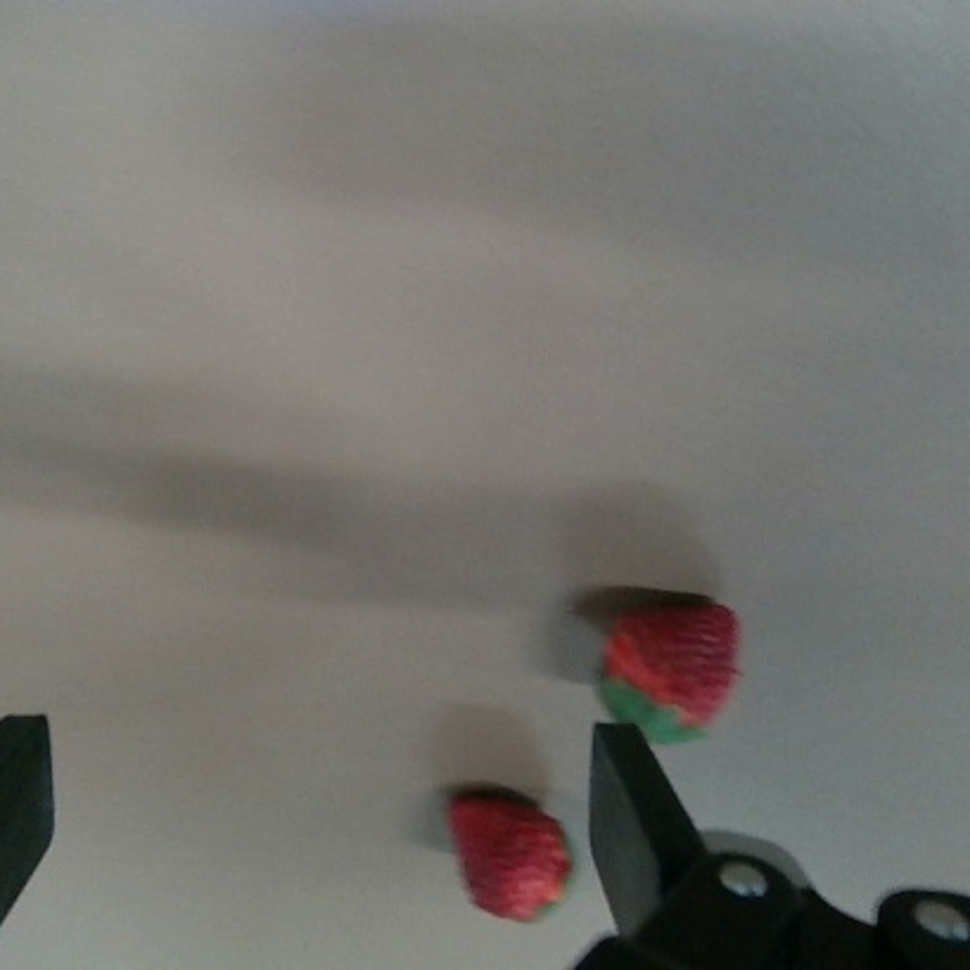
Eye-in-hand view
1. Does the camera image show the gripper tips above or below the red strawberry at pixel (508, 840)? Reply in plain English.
The gripper tips appear above the red strawberry at pixel (508, 840) in the camera image.
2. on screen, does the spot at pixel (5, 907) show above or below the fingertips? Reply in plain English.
In the photo, the spot at pixel (5, 907) is below the fingertips.
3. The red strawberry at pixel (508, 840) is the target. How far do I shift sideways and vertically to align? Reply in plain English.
It needs 4.5 cm right and 7.3 cm down.
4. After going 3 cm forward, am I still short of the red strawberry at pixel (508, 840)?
yep
